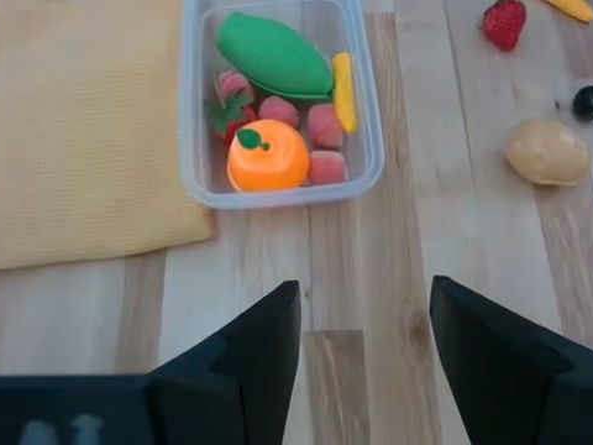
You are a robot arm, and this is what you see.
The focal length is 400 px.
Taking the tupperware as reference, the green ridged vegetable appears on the left side in the photo.
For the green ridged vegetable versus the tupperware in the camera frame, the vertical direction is up.
